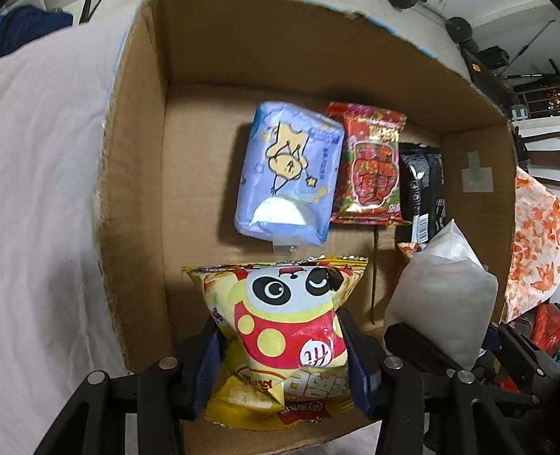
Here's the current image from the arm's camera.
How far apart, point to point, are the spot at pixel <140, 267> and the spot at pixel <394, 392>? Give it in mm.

Approximately 124 mm

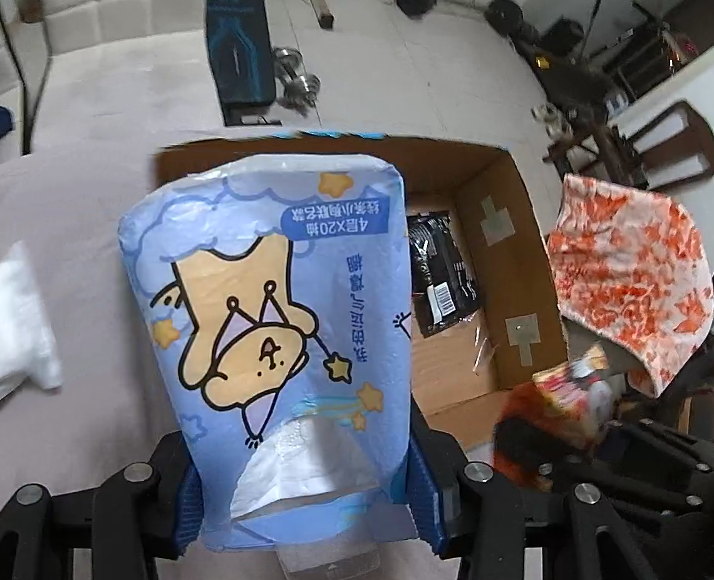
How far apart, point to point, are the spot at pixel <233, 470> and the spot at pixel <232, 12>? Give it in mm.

Approximately 1503 mm

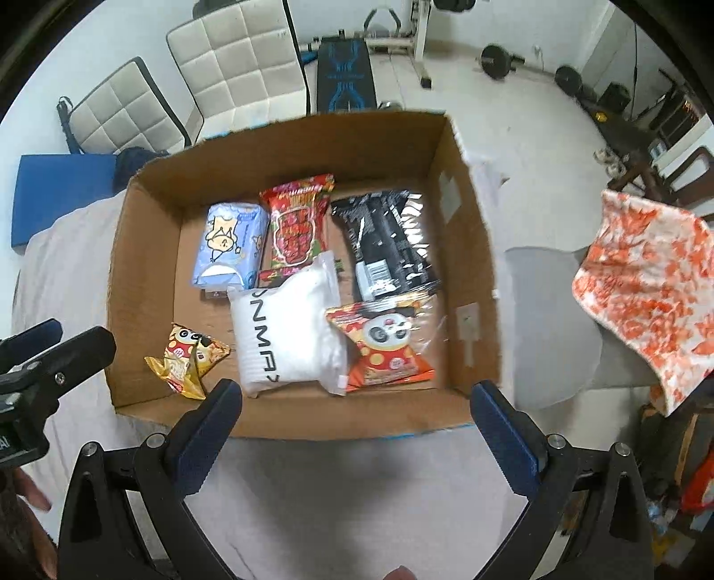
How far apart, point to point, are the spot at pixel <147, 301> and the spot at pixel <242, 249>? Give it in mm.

Approximately 128 mm

